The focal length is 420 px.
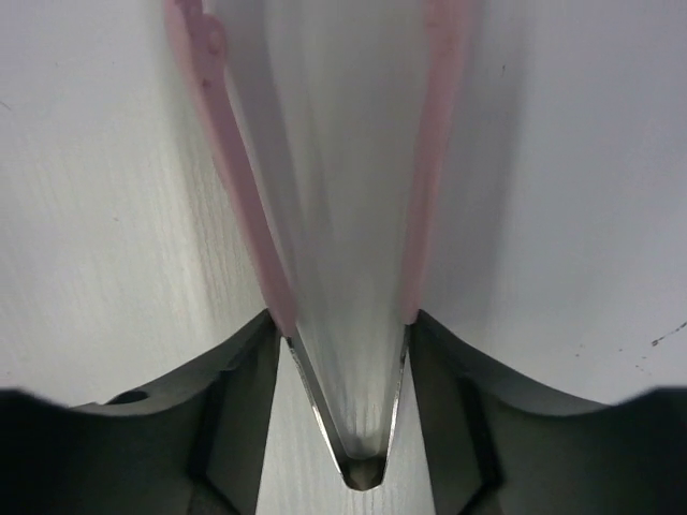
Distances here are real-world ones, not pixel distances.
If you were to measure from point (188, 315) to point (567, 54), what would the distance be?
0.473 feet

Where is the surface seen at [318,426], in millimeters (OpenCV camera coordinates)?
(-12, 68, 172)

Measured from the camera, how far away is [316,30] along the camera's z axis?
112 millimetres

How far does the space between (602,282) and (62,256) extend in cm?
18.4

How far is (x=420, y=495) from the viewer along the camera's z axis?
0.19m

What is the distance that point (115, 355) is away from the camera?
0.16 metres

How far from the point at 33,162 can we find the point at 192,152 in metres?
0.05

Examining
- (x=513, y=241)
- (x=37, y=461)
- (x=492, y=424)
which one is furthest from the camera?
(x=513, y=241)

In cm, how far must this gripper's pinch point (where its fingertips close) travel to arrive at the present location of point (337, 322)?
0.3

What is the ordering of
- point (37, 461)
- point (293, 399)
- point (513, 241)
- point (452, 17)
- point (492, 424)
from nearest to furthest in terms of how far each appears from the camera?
point (37, 461) → point (492, 424) → point (452, 17) → point (513, 241) → point (293, 399)

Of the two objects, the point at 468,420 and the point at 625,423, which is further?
the point at 468,420

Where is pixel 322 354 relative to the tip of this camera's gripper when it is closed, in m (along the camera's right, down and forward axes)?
(-0.008, 0.015, 0.007)

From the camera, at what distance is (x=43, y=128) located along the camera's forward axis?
12.3cm

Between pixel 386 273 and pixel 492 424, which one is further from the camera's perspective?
pixel 386 273

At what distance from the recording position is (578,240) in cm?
13.7

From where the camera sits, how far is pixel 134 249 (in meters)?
0.14

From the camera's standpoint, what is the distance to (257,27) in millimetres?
111

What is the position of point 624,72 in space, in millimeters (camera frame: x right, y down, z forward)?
(77, -53, 115)

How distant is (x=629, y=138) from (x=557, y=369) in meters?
0.09

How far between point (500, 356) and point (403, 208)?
0.230ft

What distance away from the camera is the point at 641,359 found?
15.7 cm

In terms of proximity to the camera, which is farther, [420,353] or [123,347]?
[123,347]

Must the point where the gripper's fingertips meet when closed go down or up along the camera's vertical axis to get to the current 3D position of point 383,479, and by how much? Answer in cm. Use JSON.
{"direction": "down", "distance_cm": 7.7}

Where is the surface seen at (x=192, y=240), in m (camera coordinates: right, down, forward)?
(-0.051, -0.007, 0.138)

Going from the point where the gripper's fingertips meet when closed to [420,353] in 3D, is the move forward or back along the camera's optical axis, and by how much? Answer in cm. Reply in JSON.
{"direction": "back", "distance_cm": 2.8}

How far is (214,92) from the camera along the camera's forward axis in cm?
11.6
